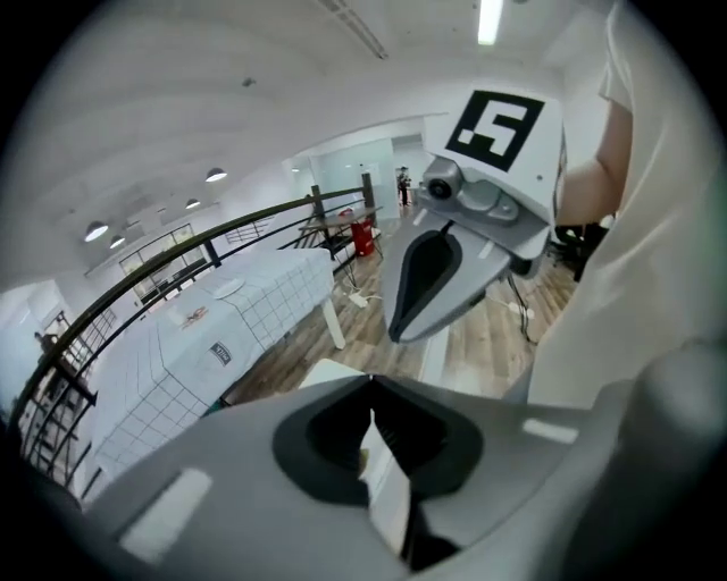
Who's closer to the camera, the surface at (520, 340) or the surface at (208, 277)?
the surface at (208, 277)
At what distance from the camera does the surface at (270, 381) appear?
approximately 102.1 cm
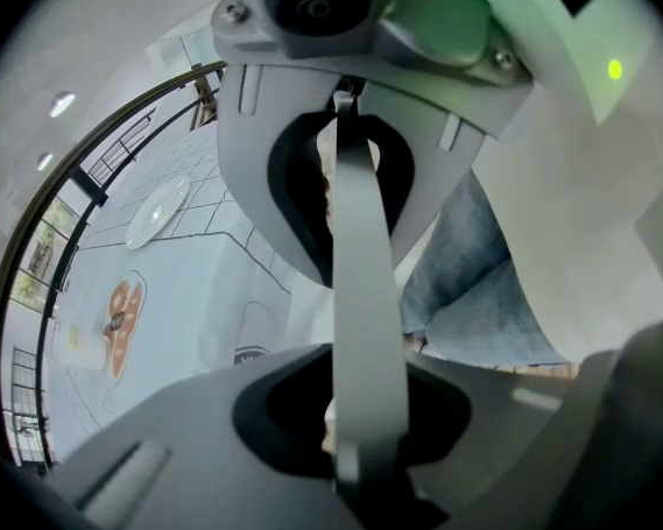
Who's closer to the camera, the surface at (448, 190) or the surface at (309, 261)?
the surface at (448, 190)
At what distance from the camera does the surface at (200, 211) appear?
approximately 20.0 cm
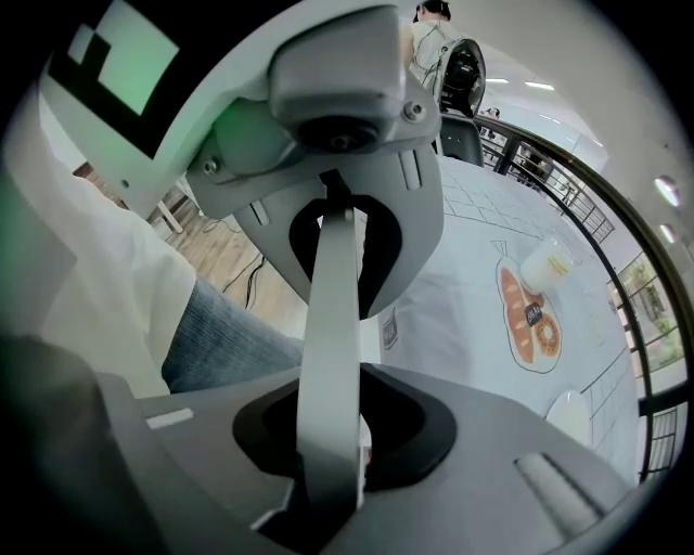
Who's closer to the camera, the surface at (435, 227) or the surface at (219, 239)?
the surface at (435, 227)
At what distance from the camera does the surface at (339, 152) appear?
approximately 5.6 cm
